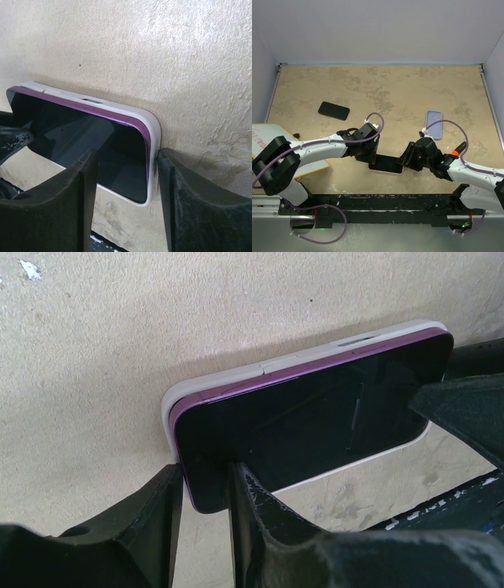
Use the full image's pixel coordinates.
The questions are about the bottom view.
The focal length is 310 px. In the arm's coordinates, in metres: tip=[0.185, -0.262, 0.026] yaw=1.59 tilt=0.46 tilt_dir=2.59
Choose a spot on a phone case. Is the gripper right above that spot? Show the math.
Phone case: pixel (288, 365)
Where the gripper would land: (207, 469)
Gap right in the image ≈ 0.040 m
Gap up in the image ≈ 0.046 m
Image right, in the arm's axes = (cos(yaw), sin(yaw)) = (cos(1.59), sin(1.59)) = (-0.019, 1.000)
Image up, in the arm's axes = (-sin(yaw), cos(yaw)) = (-1.000, -0.019)
Move = gap right × image right + gap up × image up = 0.040 × (-0.019, 1.000) + 0.046 × (-1.000, -0.019) = (-0.047, 0.039) m
Goal = tip + move = (0.185, -0.262) + (-0.047, 0.039) = (0.138, -0.223) m
Distance to move = √((-0.047)² + 0.039²) = 0.061 m
Lined up (within 0.02 m)? 0.061 ≥ 0.02, so no
